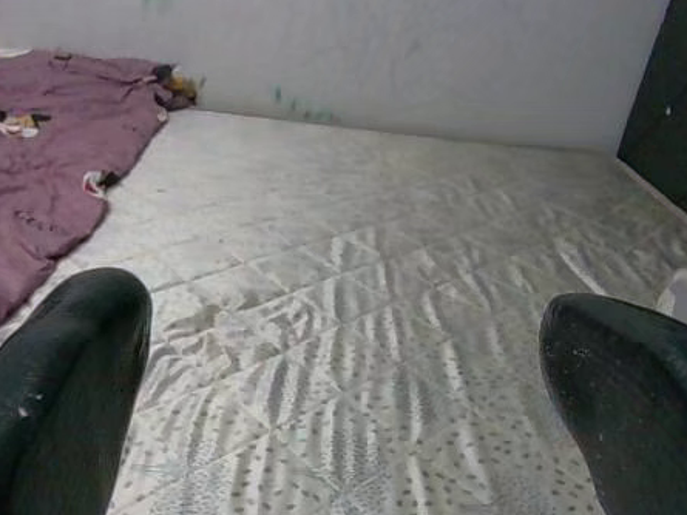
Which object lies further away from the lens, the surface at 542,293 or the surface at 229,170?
The surface at 229,170.
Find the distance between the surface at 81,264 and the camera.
About 81.6 cm.
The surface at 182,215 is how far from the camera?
About 97.9 cm.
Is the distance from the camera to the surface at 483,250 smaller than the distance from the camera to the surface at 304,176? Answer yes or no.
Yes.
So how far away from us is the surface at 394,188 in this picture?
About 119.2 cm.
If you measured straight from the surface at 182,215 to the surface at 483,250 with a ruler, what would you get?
About 48.0 cm.
